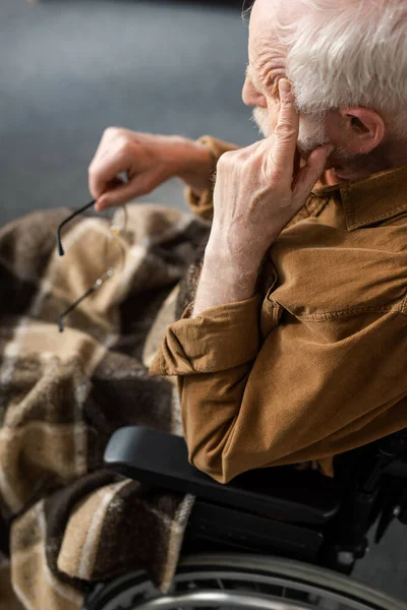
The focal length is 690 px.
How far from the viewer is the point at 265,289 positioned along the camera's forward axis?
33.6 inches

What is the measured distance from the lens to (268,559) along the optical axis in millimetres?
958

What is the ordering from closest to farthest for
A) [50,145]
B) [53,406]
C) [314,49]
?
[314,49], [53,406], [50,145]

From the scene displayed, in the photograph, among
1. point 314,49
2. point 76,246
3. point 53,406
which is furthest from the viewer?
point 76,246

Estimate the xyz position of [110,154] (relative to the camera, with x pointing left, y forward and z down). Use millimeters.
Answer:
(157, 1160, -255)

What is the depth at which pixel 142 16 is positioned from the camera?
2973mm

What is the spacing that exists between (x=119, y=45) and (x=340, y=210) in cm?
225

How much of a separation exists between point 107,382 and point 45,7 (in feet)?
8.01

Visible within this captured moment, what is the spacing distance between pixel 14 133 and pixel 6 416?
164cm

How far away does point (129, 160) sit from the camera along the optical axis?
3.85 feet

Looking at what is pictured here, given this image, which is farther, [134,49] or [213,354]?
[134,49]

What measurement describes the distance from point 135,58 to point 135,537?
7.28 ft

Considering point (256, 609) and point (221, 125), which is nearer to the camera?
point (256, 609)

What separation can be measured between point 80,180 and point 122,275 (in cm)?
113

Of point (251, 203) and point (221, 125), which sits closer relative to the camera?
point (251, 203)

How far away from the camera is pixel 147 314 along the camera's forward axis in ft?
4.29

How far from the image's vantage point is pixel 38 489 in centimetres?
111

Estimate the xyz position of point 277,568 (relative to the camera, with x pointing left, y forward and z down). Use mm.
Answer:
(-102, 951, 365)

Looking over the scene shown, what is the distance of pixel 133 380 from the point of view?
113 centimetres

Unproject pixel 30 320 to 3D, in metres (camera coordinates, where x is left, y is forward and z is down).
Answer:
(0.32, 1.27, 0.03)

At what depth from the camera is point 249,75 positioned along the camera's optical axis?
866 mm

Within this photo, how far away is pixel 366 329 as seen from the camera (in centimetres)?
73

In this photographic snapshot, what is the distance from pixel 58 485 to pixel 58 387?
0.17m
